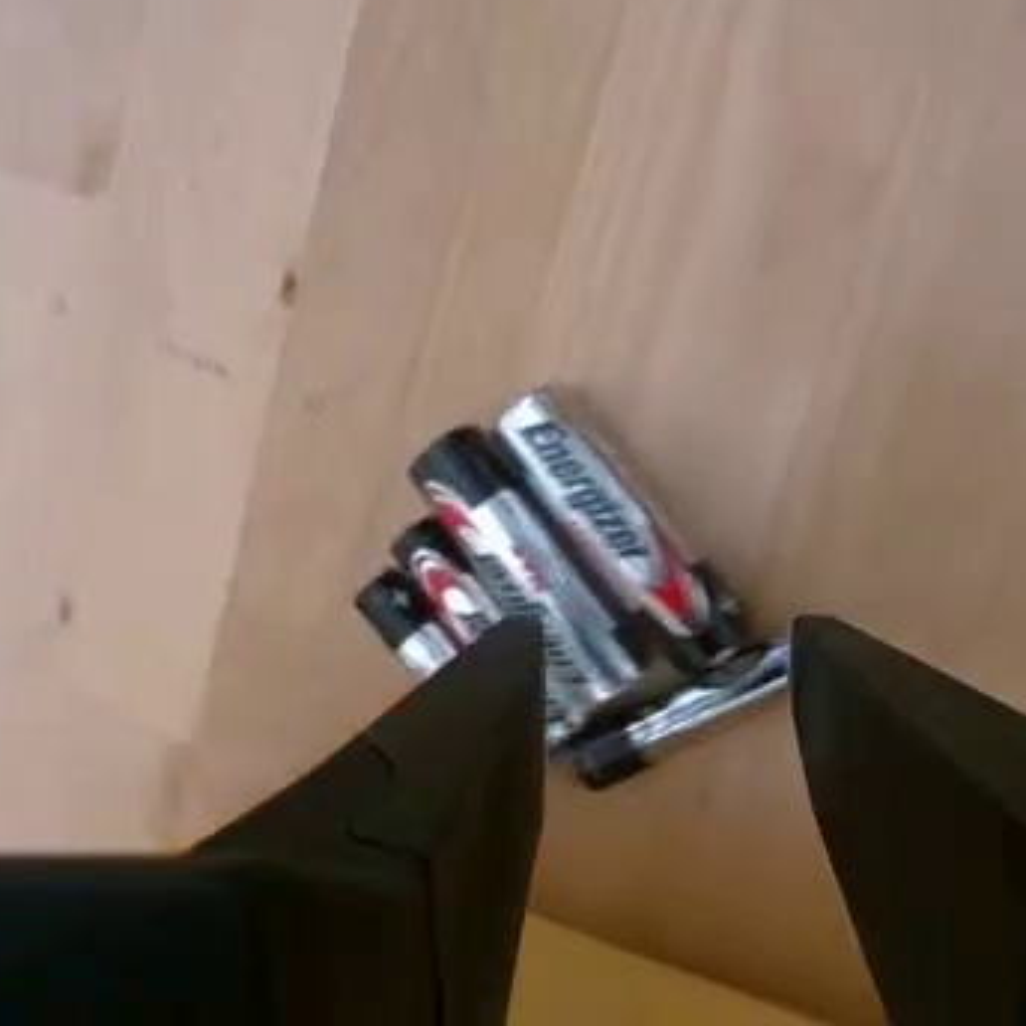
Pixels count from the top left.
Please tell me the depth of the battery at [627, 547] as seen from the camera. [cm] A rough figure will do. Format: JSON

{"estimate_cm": 15}

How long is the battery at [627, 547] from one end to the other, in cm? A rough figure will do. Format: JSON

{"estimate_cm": 5}

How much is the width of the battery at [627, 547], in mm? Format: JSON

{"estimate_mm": 13}

